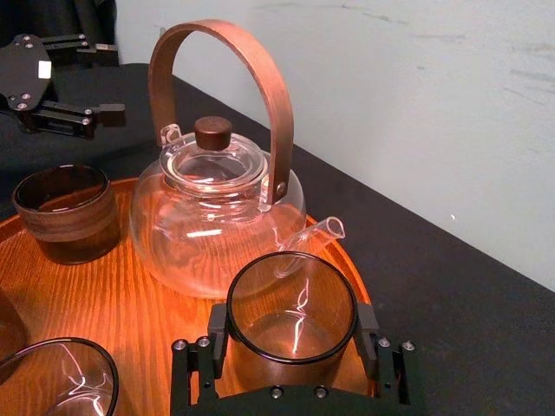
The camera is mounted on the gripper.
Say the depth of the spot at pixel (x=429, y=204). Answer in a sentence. The camera's distance to the spot at pixel (x=429, y=204) comes out to 37.5 centimetres.
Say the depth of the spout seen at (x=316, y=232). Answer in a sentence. The camera's distance to the spout seen at (x=316, y=232) comes out to 22.5 centimetres.
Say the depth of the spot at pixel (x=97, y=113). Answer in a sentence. The camera's distance to the spot at pixel (x=97, y=113) comes out to 27.1 centimetres.
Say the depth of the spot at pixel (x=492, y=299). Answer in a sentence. The camera's distance to the spot at pixel (x=492, y=299) comes out to 29.2 centimetres.
